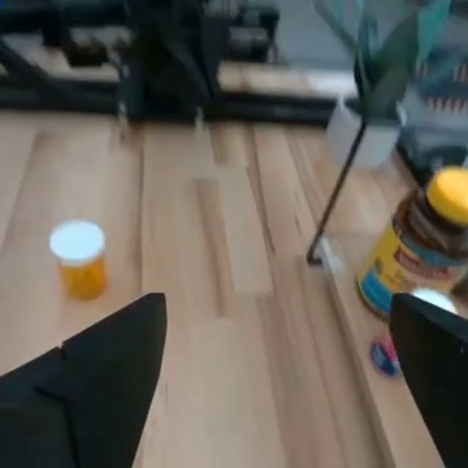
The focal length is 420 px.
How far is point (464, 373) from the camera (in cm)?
7.7
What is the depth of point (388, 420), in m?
0.322
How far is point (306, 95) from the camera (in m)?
0.715
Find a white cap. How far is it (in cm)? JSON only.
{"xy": [78, 238], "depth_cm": 36.4}
